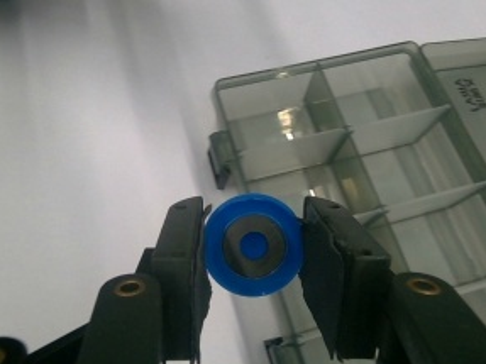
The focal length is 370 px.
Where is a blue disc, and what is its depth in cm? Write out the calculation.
Location: (253, 231)
Endpoints: (254, 193), (254, 295)
Size in the image = 295 - 193 = 102 px
Physical size: about 2.7 cm
Distance from the camera = focal length * physical size / size in the image = 370 * 2.7 / 102 = 9.8 cm
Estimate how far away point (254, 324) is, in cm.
20.5
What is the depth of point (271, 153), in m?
0.204
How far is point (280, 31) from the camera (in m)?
0.276
